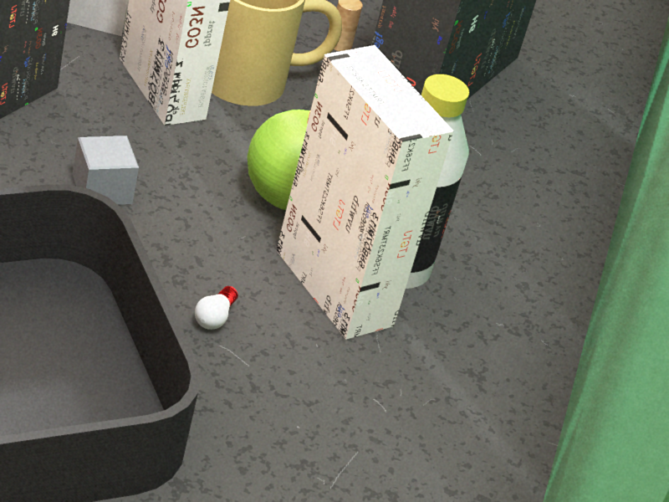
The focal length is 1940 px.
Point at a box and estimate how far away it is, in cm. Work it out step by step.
Pixel: (362, 190)
Edges: (332, 321), (395, 67)
Apparent size = √((395 − 332)² + (321 − 67)²) = 262 px
Real size ≈ 18.1 cm
Depth = focal length × real size / apparent size = 1940 × 18.1 / 262 = 134.0 cm
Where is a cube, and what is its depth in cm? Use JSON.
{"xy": [106, 167], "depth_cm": 133.9}
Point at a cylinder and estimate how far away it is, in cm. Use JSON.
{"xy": [348, 23], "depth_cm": 155.3}
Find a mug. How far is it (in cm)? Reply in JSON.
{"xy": [266, 48], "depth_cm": 145.6}
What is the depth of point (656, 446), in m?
0.730
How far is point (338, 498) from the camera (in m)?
1.197
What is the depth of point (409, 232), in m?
1.266
